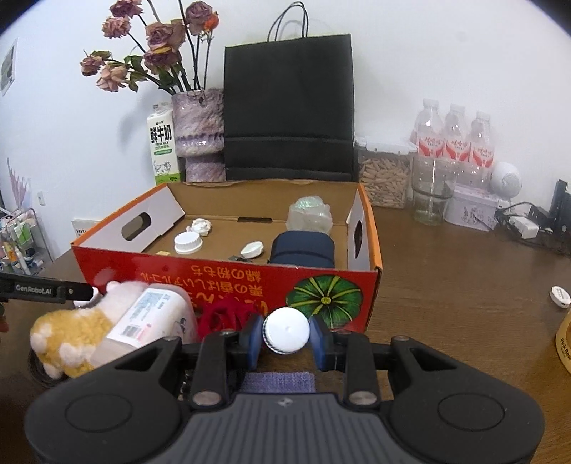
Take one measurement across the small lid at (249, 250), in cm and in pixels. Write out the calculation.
True span: about 3.0 cm
Edges: (240, 254), (263, 246)
Apparent span = sqrt((263 - 240)^2 + (254 - 246)^2) = 24 px
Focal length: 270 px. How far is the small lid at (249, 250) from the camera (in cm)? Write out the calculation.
Distance = focal length * true span / apparent span = 270 * 3.0 / 24 = 33.8 cm
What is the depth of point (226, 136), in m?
0.489
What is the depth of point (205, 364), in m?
0.072
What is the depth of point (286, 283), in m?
0.199
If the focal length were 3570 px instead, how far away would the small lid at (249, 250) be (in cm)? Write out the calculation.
Distance = focal length * true span / apparent span = 3570 * 3.0 / 24 = 446.2 cm
